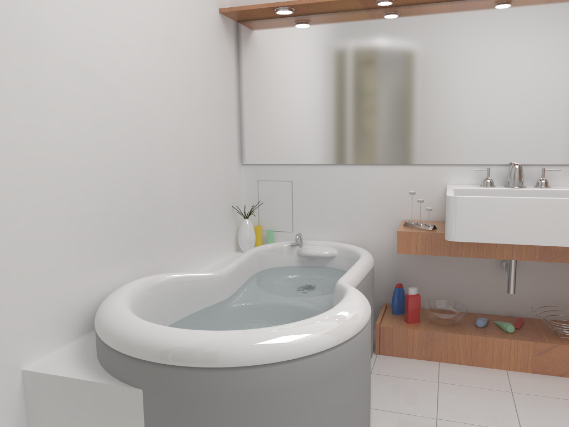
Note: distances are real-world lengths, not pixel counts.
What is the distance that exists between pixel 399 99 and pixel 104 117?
5.49ft

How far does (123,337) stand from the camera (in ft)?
4.86

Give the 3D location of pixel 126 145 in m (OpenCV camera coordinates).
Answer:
(-0.66, -0.28, 2.06)

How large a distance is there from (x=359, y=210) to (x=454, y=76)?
3.07 feet

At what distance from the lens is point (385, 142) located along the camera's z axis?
291 centimetres

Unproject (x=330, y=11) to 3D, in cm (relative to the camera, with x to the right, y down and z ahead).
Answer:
(27, -117, 287)

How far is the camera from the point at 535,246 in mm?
2418

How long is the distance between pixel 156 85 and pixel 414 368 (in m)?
1.92

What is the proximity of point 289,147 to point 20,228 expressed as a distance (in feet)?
5.99

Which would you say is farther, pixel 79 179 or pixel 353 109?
pixel 353 109

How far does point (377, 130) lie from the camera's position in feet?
9.56

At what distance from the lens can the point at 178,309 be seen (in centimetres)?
216

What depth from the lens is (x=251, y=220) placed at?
327 cm

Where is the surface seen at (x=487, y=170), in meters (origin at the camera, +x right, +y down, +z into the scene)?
(1.11, -0.24, 2.70)

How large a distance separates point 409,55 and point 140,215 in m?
1.73

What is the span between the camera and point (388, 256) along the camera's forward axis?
302 centimetres

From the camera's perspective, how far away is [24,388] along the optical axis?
1596 mm

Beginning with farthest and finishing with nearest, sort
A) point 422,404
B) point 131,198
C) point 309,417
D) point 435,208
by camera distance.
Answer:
point 435,208, point 422,404, point 131,198, point 309,417

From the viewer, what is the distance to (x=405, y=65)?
2.81 meters

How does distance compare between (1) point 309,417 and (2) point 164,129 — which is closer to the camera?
(1) point 309,417

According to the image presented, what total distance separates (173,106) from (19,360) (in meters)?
1.32

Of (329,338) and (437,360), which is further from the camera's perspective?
(437,360)

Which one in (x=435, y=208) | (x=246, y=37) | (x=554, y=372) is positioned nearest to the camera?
(x=554, y=372)
